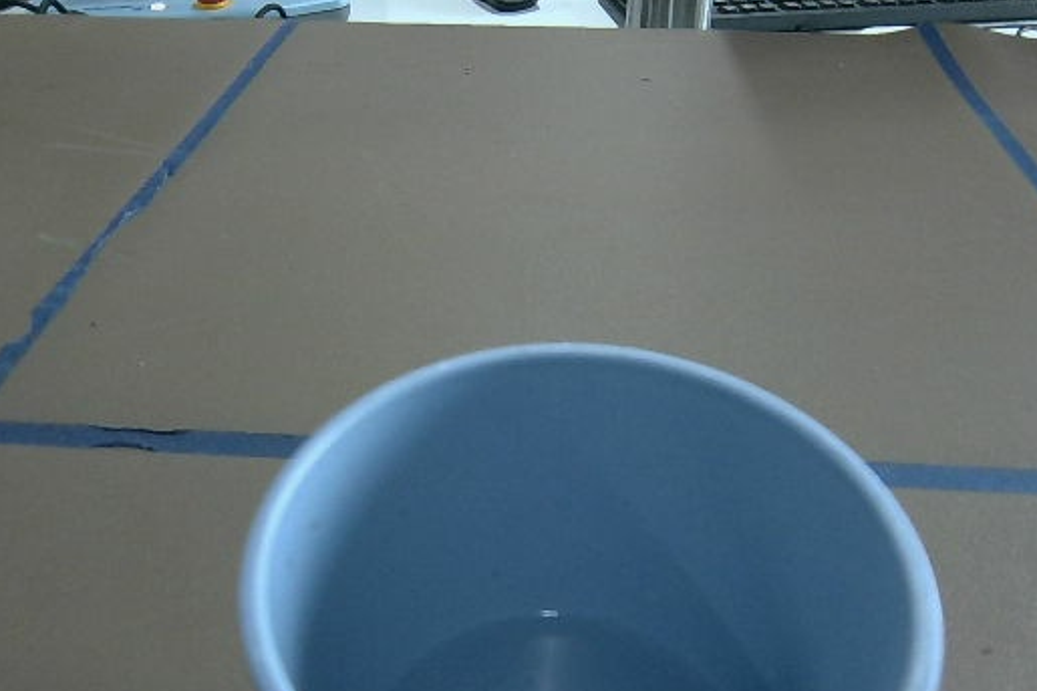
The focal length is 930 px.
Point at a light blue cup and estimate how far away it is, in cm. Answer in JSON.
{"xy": [568, 583], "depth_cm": 16.0}
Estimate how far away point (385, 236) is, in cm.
38.3
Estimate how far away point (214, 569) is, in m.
0.24
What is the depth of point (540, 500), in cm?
14.8
